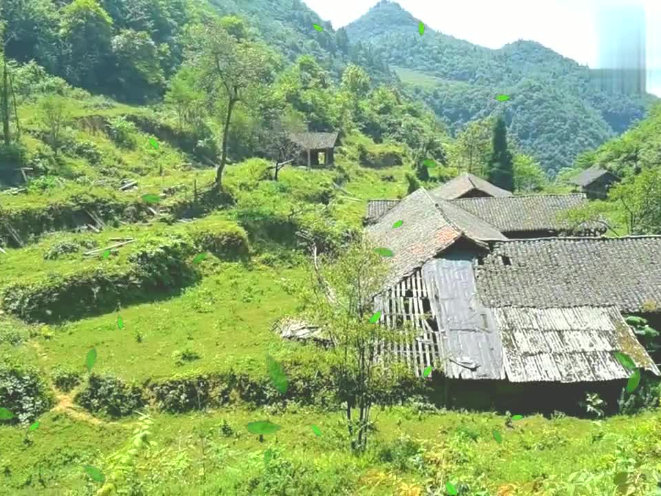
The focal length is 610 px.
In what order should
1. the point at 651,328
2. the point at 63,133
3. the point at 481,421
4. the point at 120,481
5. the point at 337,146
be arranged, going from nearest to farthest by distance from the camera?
the point at 120,481 → the point at 481,421 → the point at 651,328 → the point at 63,133 → the point at 337,146

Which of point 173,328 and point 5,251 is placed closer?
point 173,328

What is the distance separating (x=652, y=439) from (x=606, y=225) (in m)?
29.1

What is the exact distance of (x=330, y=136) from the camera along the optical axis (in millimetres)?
51206

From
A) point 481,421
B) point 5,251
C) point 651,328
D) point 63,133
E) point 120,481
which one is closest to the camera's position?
point 120,481

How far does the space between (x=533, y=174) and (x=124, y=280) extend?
5508cm

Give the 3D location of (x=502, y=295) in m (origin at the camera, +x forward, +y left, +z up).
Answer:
(19.15, -5.45, -1.52)

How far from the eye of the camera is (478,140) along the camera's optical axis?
63018 mm

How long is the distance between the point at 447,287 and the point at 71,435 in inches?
441

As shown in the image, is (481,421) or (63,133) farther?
(63,133)

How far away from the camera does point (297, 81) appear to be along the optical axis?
227ft

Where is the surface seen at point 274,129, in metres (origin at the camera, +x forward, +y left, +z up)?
(46.08, 4.18, 8.90)

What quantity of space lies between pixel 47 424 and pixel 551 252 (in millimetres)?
16236

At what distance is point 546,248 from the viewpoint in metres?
21.3

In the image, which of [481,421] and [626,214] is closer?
[481,421]

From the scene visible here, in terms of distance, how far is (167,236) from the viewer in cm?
2414

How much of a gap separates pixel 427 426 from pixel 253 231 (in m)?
15.9

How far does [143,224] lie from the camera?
2707 centimetres

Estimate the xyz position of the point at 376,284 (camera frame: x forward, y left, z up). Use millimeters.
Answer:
(12501, -957, -754)

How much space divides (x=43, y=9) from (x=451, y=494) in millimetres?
57797

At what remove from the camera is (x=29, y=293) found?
1935 cm

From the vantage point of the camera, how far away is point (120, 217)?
1063 inches

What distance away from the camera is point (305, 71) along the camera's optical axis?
257 ft
